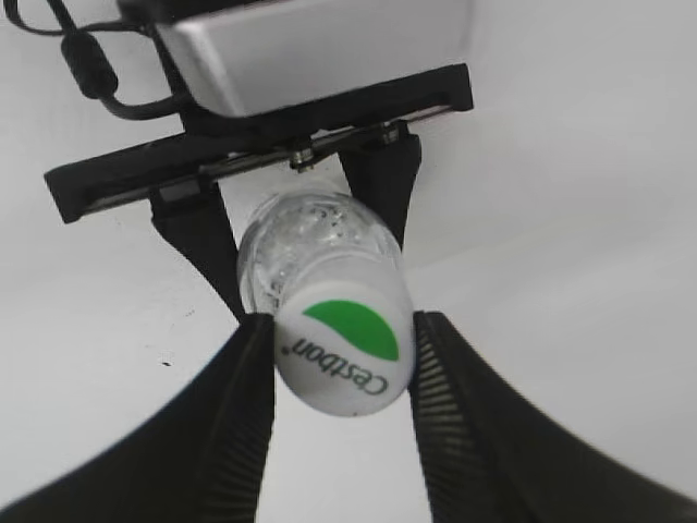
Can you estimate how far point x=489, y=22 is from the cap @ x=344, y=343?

About 0.235 meters.

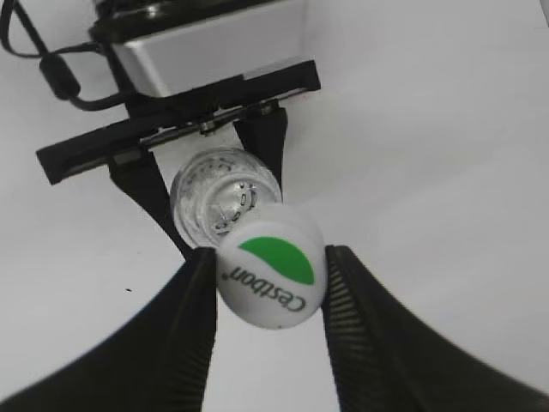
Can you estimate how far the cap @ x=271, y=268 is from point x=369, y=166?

About 0.245 meters.

